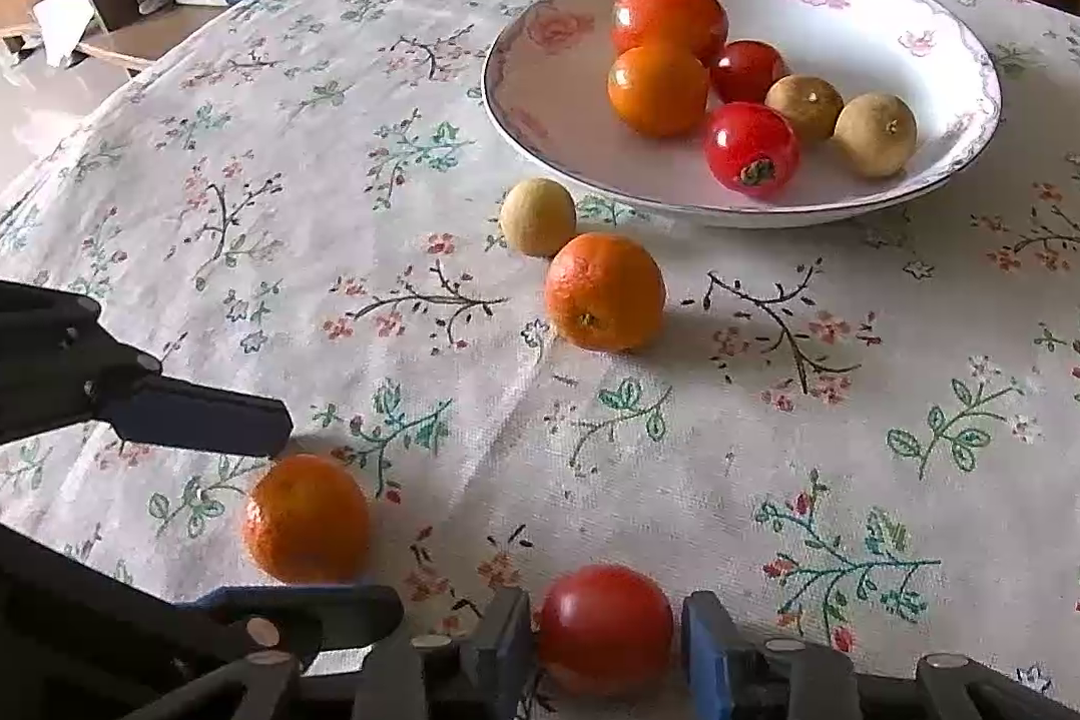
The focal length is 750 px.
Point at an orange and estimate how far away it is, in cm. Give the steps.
Location: (605, 283)
Endpoints: (544, 291), (664, 291)
Span in the image = 664 - 544 = 120 px
True span ≈ 3.2 cm
Distance from the camera = focal length × true span / span in the image = 750 × 3.2 / 120 = 20.0 cm
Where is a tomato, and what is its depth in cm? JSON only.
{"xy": [605, 632], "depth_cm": 13.5}
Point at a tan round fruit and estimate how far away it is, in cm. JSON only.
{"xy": [878, 134], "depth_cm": 20.9}
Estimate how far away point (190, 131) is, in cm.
29.9
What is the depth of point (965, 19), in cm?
29.0
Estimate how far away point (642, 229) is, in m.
0.24
